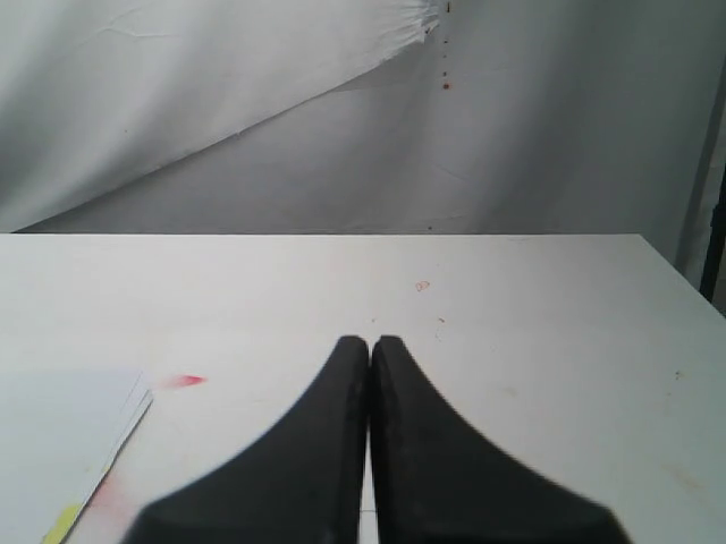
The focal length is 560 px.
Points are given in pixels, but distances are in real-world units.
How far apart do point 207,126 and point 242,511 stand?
917mm

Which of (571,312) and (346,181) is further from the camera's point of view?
(346,181)

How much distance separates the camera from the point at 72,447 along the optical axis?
1.239 ft

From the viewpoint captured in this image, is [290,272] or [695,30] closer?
[290,272]

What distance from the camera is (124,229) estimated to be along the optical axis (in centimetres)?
99.6

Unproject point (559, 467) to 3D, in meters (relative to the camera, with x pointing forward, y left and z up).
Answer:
(0.368, -0.129, -0.143)

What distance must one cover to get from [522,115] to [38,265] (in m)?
0.74

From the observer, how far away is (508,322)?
20.60 inches

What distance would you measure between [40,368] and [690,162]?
1.00 meters

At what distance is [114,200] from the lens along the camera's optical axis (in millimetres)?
970

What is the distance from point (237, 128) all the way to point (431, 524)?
3.011ft

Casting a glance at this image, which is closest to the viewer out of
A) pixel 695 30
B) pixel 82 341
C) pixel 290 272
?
pixel 82 341

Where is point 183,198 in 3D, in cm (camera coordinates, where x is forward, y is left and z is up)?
(97.1, 31.0, 8.7)

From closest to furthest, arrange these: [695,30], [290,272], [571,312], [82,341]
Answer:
[82,341], [571,312], [290,272], [695,30]

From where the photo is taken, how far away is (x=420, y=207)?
1005 millimetres

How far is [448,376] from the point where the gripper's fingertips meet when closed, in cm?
34.3

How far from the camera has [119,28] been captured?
84.8 cm

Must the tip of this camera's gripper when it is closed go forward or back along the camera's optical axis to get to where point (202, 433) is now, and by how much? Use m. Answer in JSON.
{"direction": "forward", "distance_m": 0.272}

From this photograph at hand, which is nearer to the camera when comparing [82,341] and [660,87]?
[82,341]

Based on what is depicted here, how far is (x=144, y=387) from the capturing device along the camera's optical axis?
0.43 meters

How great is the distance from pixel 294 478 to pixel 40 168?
3.401 ft

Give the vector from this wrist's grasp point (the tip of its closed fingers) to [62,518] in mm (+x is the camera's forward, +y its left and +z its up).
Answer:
(208, 176, -123)

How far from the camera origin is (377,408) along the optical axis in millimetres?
97

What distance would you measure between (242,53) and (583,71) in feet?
1.78

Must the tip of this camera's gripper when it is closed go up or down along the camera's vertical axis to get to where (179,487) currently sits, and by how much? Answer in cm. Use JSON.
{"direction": "down", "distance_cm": 11.5}

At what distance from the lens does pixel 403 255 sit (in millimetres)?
649

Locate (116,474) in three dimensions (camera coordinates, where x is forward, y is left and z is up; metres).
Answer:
(0.360, 0.157, -0.143)
